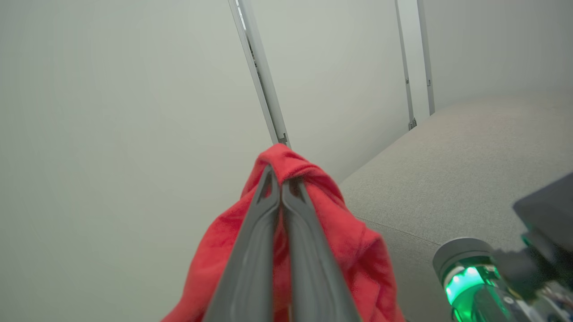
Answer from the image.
| the surface at x=79, y=79 depth value | 0.459 m |
| distance from camera to the surface at x=422, y=273 | 0.397 m |
| real distance the surface at x=374, y=154 to the surface at x=57, y=99 | 1.269 m |
| the surface at x=459, y=67 depth value | 1.093 m |
| closer one (the surface at x=183, y=178, the surface at x=68, y=122) | the surface at x=68, y=122 |
| the surface at x=183, y=178–the surface at x=79, y=79 distance | 0.324 m |
